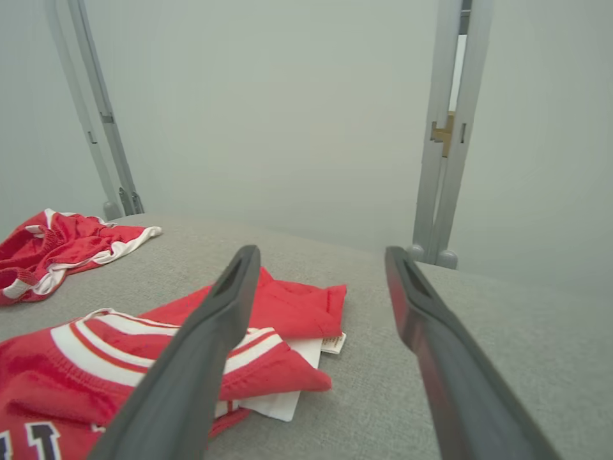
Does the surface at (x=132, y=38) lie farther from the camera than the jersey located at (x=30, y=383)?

Yes.

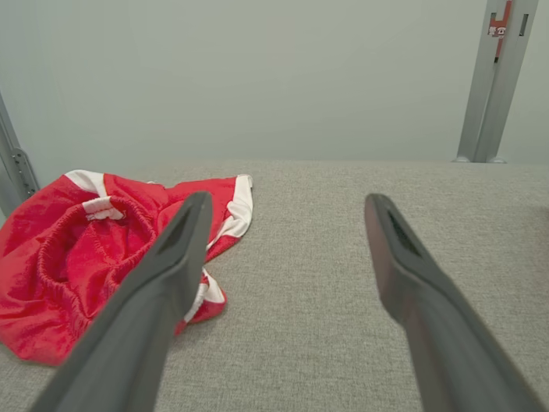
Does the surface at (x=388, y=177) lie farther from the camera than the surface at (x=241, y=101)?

No.

